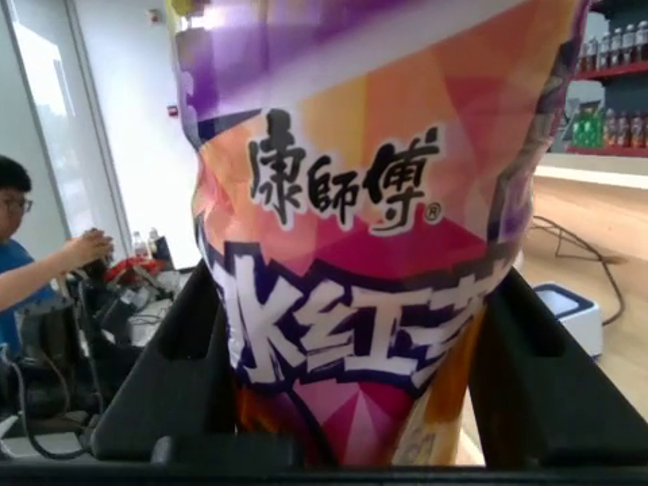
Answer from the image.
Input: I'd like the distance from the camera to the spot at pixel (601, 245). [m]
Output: 0.878
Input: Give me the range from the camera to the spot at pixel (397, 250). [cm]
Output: 6.5
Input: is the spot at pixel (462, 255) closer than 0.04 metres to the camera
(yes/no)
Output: no
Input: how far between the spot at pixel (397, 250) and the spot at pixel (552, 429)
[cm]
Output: 3.6
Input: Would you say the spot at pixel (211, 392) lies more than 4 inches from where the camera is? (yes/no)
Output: no
